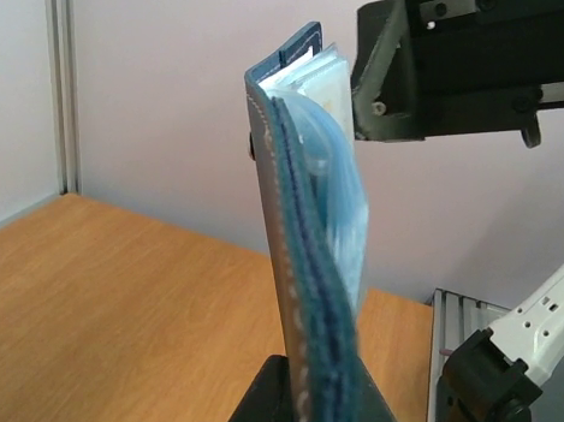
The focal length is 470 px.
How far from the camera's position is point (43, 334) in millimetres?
597

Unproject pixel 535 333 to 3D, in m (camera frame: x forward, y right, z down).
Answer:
(0.437, 0.245, 0.118)

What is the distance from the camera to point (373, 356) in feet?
2.12

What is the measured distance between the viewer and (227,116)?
78.3 centimetres

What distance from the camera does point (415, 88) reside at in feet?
0.72

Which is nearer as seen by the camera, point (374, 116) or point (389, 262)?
point (374, 116)

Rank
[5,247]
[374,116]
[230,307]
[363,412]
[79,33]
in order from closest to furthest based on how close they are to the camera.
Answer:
[363,412] → [374,116] → [230,307] → [5,247] → [79,33]

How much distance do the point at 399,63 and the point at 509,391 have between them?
0.36m

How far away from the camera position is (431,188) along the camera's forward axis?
0.73 m

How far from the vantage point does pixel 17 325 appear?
606mm

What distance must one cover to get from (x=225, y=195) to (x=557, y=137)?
53.3cm

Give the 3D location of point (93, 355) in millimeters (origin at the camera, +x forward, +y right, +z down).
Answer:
(581, -228, 175)

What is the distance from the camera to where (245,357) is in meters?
0.61

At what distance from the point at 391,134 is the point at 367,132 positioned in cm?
2.5

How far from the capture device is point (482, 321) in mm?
742

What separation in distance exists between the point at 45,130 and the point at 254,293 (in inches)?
18.91

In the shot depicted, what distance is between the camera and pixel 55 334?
600 mm

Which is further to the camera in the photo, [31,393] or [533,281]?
[533,281]

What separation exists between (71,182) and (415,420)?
2.446 feet

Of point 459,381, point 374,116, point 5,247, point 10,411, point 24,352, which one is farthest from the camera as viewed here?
point 5,247

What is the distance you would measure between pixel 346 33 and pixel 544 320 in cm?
46.0

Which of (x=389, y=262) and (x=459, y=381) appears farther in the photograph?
(x=389, y=262)

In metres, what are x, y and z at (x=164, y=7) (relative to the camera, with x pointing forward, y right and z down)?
(0.744, -0.183, -0.316)
